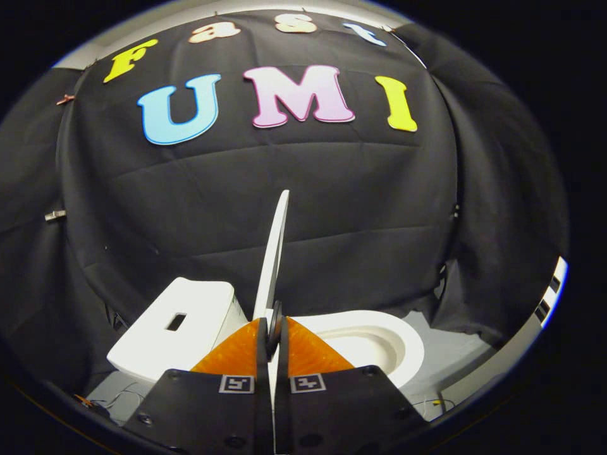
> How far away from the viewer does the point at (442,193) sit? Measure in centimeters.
79.5 centimeters
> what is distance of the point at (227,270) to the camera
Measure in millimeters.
694 millimeters
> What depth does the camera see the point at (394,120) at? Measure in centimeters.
67.1 centimeters
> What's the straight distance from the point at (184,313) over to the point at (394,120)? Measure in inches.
39.1 inches
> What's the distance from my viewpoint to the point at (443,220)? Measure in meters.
0.835 meters
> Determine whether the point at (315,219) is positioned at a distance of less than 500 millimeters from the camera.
no
